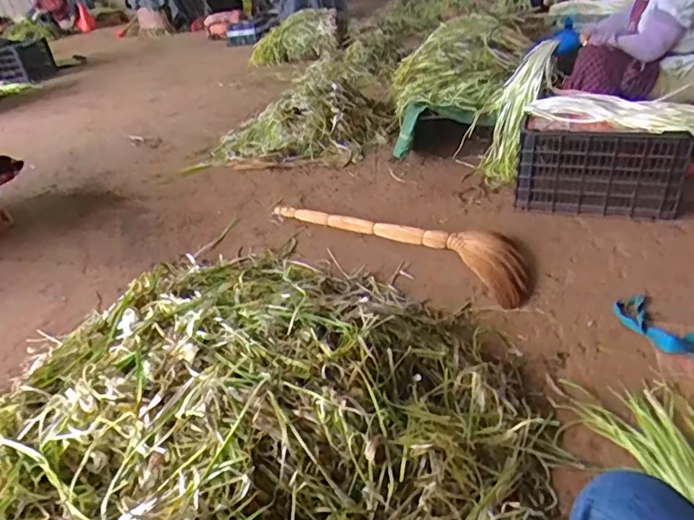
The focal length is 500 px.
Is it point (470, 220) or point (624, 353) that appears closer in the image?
point (624, 353)

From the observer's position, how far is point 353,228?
5.266 ft

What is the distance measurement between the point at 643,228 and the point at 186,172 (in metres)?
1.680

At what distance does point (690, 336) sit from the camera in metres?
1.090

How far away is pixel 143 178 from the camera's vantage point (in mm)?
2119

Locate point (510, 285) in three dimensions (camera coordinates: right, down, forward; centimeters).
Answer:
(42.1, 6.6, 130.0)

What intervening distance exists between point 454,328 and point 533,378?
0.683ft

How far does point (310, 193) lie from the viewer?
1850 millimetres

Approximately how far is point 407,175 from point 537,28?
0.735 m

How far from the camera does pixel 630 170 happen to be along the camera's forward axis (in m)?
1.488

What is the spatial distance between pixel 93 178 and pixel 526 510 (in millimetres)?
2072

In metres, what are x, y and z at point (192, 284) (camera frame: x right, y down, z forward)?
(-0.383, 0.062, 1.249)

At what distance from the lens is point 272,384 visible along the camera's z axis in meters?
0.880

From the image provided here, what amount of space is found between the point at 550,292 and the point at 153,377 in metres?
0.958

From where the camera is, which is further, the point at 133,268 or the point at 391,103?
the point at 391,103

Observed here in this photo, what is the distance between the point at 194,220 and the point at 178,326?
2.588ft

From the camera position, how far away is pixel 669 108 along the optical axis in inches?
54.94

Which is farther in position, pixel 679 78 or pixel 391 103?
pixel 391 103

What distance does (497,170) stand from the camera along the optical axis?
179.4 centimetres

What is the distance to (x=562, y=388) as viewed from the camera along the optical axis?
1022 millimetres

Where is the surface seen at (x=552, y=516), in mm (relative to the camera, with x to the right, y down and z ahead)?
(330, 411, 808)

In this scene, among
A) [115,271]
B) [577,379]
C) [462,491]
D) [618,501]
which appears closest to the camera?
[618,501]

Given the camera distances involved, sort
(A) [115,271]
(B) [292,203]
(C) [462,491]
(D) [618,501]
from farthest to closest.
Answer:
(B) [292,203] > (A) [115,271] > (C) [462,491] > (D) [618,501]
